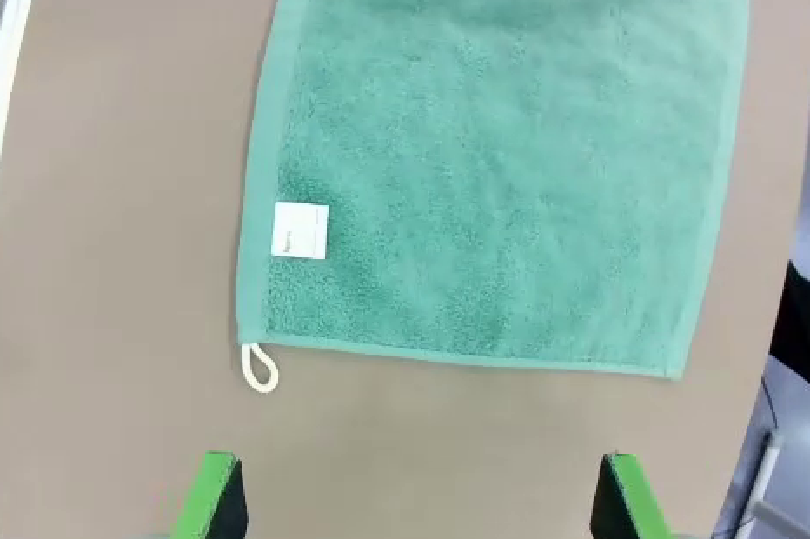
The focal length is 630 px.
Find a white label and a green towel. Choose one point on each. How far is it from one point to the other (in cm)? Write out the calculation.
White label: at (301, 221), depth ≈ 36.1 cm
Green towel: at (501, 77), depth ≈ 37.6 cm
Gap across the image ≈ 15.3 cm
Depth gap = 37.6 − 36.1 = 1.5 cm
Distance = √(gap across the image² + depth gap²) = √(15.3² + 1.5²) = 15.4 cm
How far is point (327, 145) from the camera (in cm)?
35.6
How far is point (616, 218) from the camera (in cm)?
41.8
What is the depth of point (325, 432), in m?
0.391
